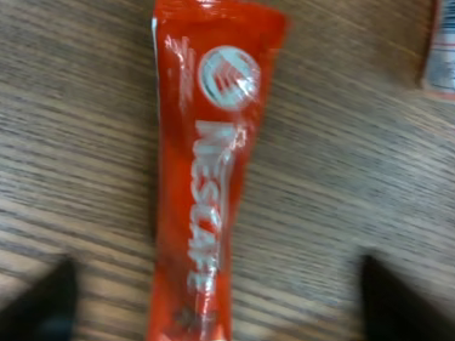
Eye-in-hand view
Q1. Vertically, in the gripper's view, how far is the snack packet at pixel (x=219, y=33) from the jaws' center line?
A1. Up: 5.1 cm.

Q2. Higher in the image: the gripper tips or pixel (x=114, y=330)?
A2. The gripper tips.

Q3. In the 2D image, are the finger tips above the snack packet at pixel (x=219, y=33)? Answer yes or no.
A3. No.

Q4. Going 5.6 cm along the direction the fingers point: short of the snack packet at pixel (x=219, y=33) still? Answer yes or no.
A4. No.

